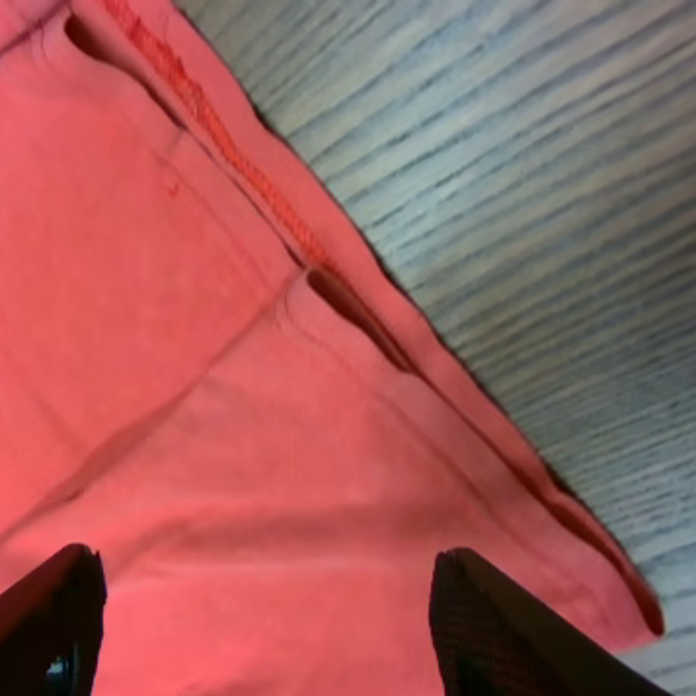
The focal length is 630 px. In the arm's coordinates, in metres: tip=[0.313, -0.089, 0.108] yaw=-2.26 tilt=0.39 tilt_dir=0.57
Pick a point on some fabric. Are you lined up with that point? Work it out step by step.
Fabric: at (57, 334)
Spot straight below the gripper: (403, 356)
Offset right in the picture ≈ -0.137 m
Offset up in the picture ≈ -0.011 m, after correcting for the viewing angle (in raw pixels, the point is above the landing spot)
Picture right, in the arm's axes = (cos(yaw), sin(yaw)) = (cos(-2.26), sin(-2.26)) = (-0.636, -0.772)
Picture up, in the arm's axes = (-sin(yaw), cos(yaw)) = (0.772, -0.636)
Move = offset right × picture right + offset up × picture up = -0.137 × (-0.636, -0.772) + (-0.011) × (0.772, -0.636) = (0.079, 0.113) m
New position = tip + move = (0.313, -0.089) + (0.079, 0.113) = (0.392, 0.024) m
Length of the move = √(0.079² + 0.113²) = 0.138 m
Lined up (within 0.02 m)? 0.138 ≥ 0.02, so no
